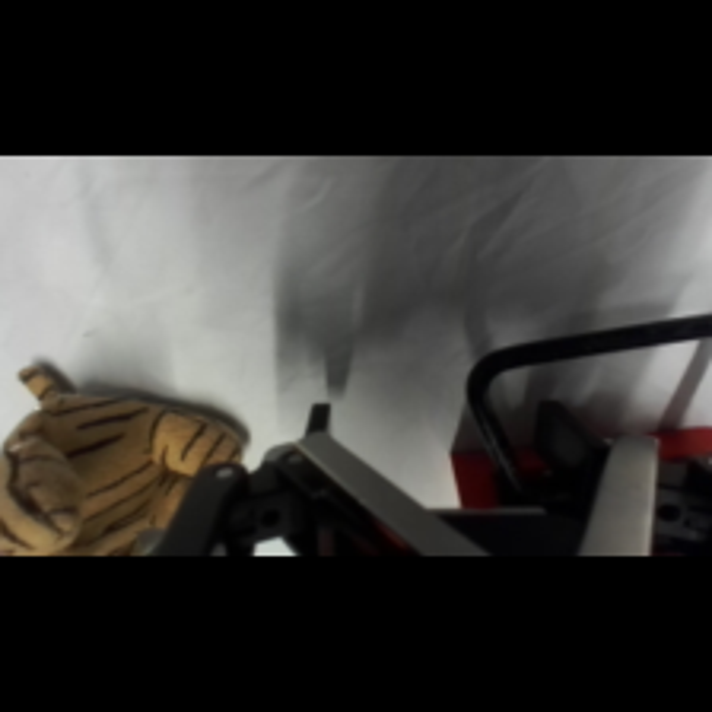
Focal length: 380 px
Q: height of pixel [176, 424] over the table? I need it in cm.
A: 1.6 centimeters.
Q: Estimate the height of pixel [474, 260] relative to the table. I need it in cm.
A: 0.0 centimeters.
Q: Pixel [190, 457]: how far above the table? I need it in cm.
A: 2.3 centimeters.
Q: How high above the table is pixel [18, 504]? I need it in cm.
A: 7.2 centimeters.
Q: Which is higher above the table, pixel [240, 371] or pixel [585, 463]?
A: Pixel [585, 463].
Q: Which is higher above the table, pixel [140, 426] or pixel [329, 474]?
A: Pixel [329, 474].
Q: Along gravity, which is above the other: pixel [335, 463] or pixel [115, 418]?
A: Pixel [335, 463].
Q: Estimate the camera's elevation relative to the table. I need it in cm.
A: 15.5 centimeters.
